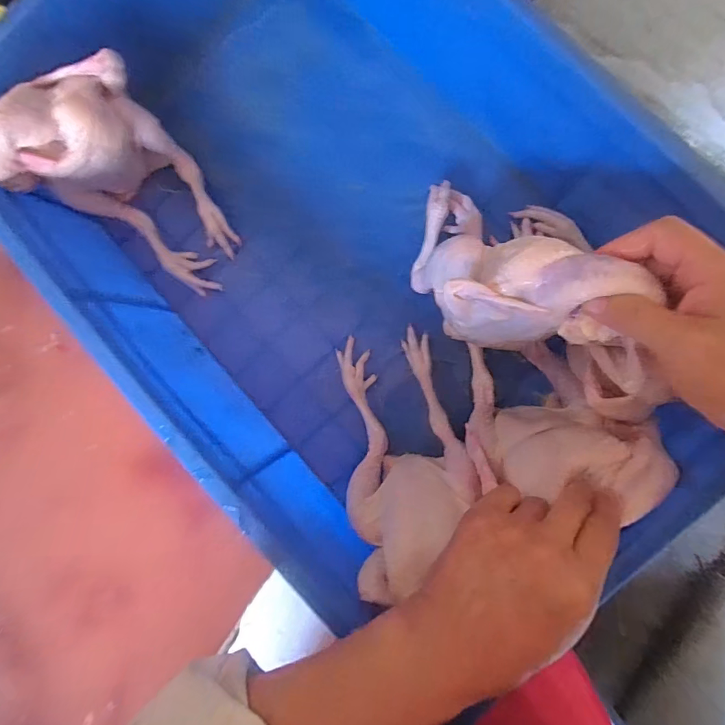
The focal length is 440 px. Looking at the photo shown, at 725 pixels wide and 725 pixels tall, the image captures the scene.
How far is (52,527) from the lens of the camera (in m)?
0.69

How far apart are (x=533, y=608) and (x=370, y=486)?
197mm

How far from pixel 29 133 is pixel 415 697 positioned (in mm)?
472

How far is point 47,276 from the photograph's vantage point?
348 millimetres

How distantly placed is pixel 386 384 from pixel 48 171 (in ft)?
1.18

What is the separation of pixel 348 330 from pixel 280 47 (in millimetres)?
322

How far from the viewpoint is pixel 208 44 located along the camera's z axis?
1.549 feet

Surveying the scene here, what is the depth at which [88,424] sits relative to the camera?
68.4 centimetres

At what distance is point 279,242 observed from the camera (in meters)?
0.49

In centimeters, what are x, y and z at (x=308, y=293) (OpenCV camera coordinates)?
(-6.0, -7.7, 48.8)

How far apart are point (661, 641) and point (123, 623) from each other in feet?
4.31

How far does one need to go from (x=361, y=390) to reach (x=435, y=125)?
11.25 inches

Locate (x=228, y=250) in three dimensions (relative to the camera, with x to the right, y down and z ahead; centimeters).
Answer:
(-14.3, -12.1, 46.9)

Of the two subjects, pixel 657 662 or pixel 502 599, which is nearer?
pixel 502 599

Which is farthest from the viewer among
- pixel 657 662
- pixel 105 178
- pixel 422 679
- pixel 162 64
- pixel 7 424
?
pixel 657 662

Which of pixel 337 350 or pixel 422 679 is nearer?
pixel 422 679

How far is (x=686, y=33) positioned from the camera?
33.67 inches

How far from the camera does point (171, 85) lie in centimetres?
47.5

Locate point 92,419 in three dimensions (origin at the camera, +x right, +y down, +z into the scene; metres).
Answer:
(-0.411, 0.085, 0.681)

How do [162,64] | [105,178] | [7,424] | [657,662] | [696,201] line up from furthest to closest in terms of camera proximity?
[657,662], [7,424], [162,64], [105,178], [696,201]

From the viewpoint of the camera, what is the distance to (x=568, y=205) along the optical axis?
40.8 centimetres

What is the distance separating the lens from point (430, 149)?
1.504 ft

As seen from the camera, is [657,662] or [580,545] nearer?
[580,545]
